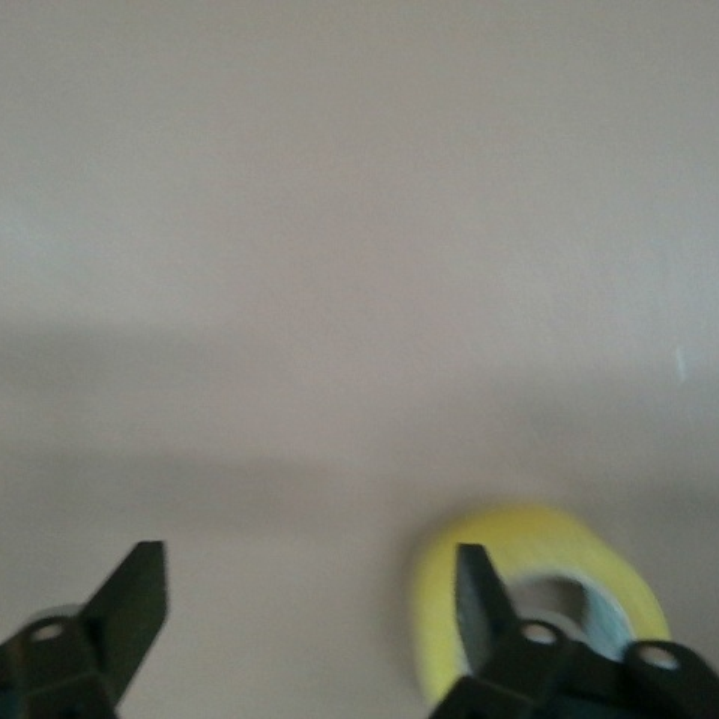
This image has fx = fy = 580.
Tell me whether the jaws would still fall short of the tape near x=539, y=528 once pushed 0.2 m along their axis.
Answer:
No.
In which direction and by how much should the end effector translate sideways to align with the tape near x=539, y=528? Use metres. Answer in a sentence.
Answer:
To be in line with the tape near x=539, y=528, the fingertips should slide 0.103 m to the right.
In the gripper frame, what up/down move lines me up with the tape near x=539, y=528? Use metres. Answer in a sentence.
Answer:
The up/down move of the end effector in its own frame that lines it up with the tape near x=539, y=528 is 0.026 m down.
